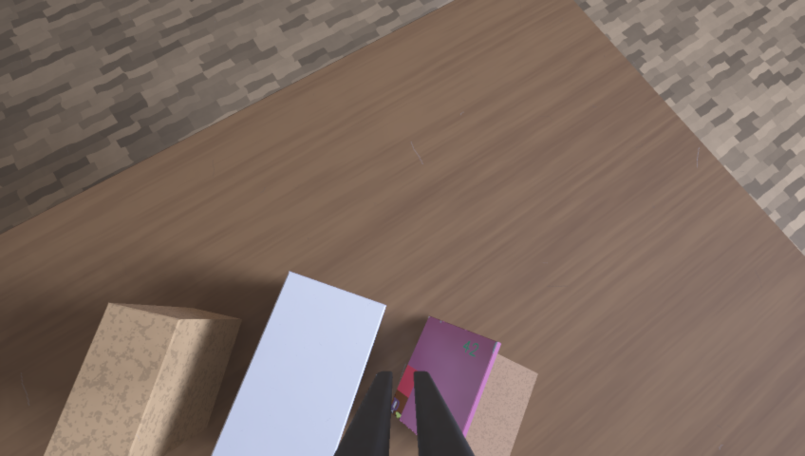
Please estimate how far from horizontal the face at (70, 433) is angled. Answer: approx. 0 deg
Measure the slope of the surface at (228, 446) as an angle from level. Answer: approx. 0 deg
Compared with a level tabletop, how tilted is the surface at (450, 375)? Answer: approx. 57 deg
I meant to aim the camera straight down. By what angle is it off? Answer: approx. 15 deg
